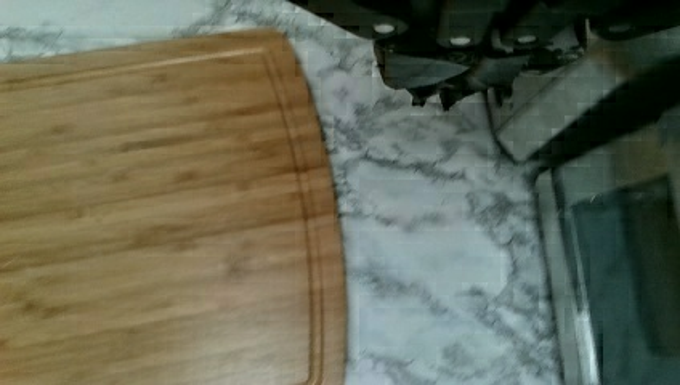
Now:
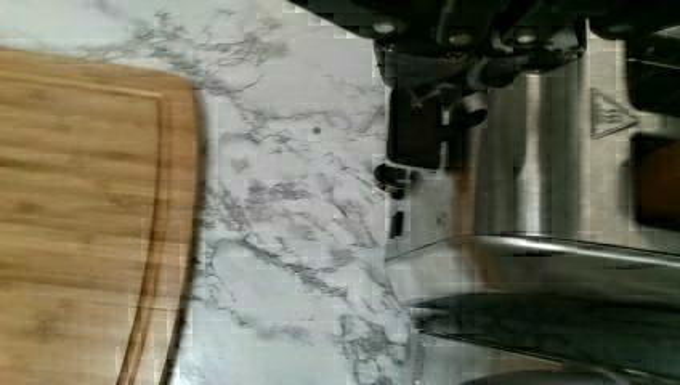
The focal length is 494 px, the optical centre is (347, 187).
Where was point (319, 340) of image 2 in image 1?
[455, 219]
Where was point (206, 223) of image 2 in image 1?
[330, 151]
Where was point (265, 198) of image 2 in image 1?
[371, 116]
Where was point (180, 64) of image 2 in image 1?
[262, 22]
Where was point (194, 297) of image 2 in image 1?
[342, 213]
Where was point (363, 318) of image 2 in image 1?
[485, 190]
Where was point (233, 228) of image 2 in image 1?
[353, 148]
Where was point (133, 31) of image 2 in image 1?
[213, 4]
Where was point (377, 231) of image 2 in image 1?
[474, 118]
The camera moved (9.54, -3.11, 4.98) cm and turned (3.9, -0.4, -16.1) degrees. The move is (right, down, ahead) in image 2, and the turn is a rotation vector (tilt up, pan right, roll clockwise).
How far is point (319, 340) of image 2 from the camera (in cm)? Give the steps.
In image 1: (455, 219)
Lens distortion: small
Without the rotation = (455, 219) rotated by (-3.9, 0.4, 16.1) degrees = (442, 282)
Shift in x = 442 - 319 = 123 px
Pixels from centre = 442 - 347 = 95 px
Depth = (focal length * move right - pixels from centre * move ahead) / shift = (494 * 9.54 - 95 * 4.98) / 123 = (4712.76 - 473.1) / 123 = 4239.66 / 123 = 34.5 cm
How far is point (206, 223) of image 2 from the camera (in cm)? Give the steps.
In image 1: (330, 151)
Lens distortion: small
Without the rotation = (330, 151) rotated by (-3.9, 0.4, 16.1) degrees = (339, 181)
Shift in x = 339 - 206 = 133 px
Pixels from centre = 339 - 347 = -8 px
Depth = (focal length * move right - pixels from centre * move ahead) / shift = (494 * 9.54 - (-8) * 4.98) / 133 = (4712.76 - (-39.84)) / 133 = 4752.6 / 133 = 35.7 cm
